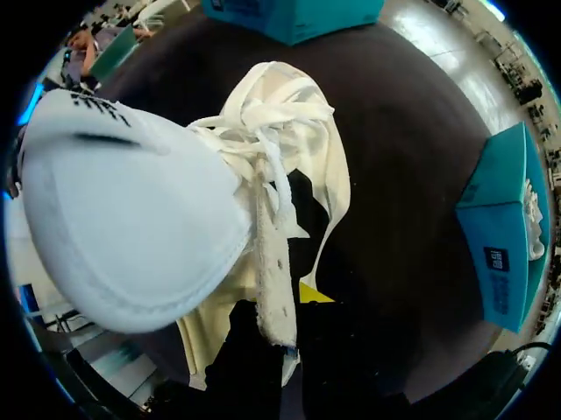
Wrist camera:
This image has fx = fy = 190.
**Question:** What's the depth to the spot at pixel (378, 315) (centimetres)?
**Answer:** That's 21.7cm.

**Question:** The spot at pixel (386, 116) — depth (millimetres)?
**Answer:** 227mm, roughly.

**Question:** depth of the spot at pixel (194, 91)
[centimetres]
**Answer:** It's roughly 23.3cm from the lens.

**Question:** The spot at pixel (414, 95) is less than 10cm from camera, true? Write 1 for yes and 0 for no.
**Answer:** 0

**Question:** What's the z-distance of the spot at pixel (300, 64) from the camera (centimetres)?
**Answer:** Roughly 23.2cm from the viewpoint.

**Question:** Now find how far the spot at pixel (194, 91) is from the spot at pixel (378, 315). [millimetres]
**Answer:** Roughly 465mm.

